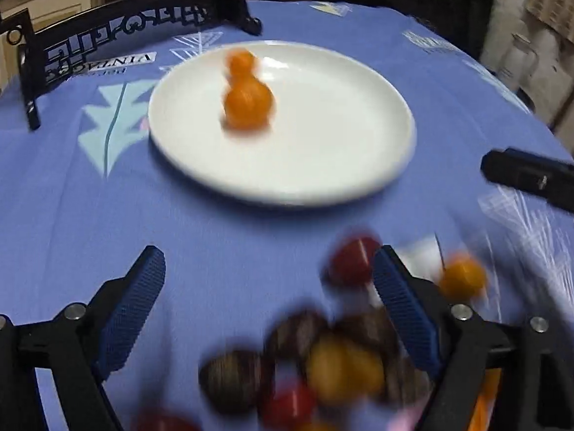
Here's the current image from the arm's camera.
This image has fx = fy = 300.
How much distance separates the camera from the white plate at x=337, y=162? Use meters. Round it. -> 0.27 meters
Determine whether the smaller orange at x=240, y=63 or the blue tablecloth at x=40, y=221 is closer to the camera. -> the blue tablecloth
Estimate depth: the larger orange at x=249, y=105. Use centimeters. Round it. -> 27 centimeters
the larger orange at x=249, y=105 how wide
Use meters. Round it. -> 0.05 meters
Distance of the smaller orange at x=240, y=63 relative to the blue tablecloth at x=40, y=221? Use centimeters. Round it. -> 26 centimeters
